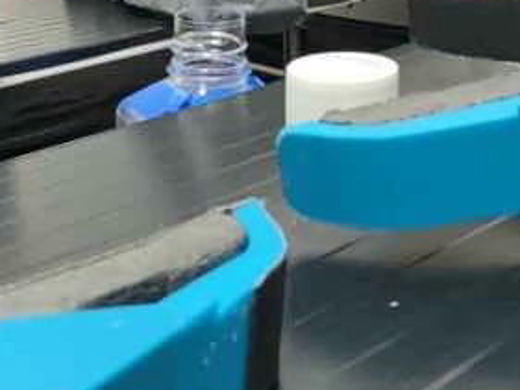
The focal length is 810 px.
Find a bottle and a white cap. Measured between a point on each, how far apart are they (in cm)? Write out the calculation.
Bottle: pixel (210, 73), depth ≈ 37.1 cm
White cap: pixel (330, 82), depth ≈ 27.6 cm
Gap across the image ≈ 3.7 cm
Depth gap = 37.1 − 27.6 = 9.5 cm
Total distance = √(gap across the image² + depth gap²) = √(3.7² + 9.5²) = 10.2 cm
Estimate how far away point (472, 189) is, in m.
0.168
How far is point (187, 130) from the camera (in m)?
0.312
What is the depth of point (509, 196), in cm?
16.8
